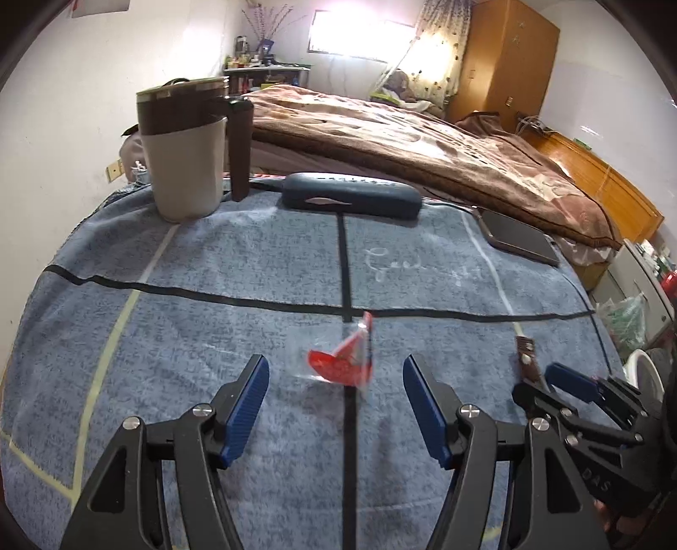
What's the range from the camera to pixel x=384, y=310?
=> about 0.176 m
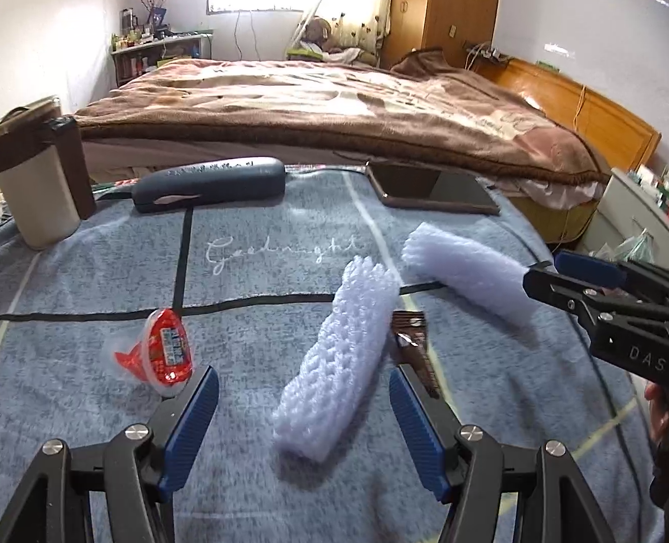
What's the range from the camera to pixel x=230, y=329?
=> about 0.174 m
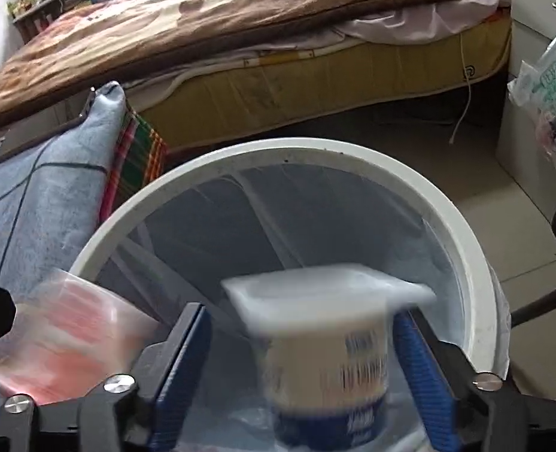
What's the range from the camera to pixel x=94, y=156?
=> about 0.322 m
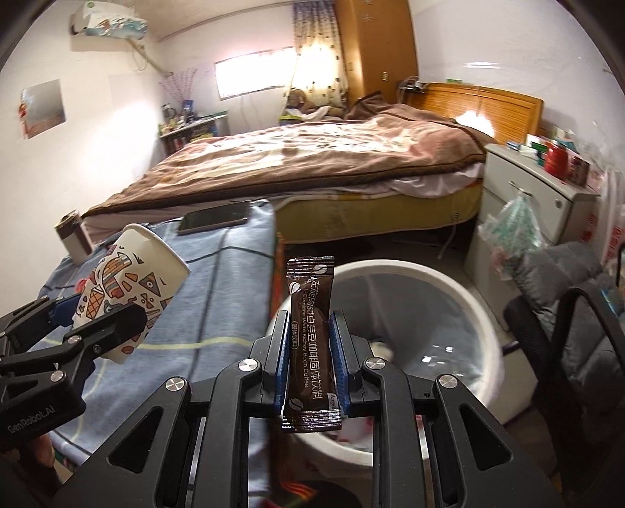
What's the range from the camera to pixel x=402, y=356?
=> about 0.316 m
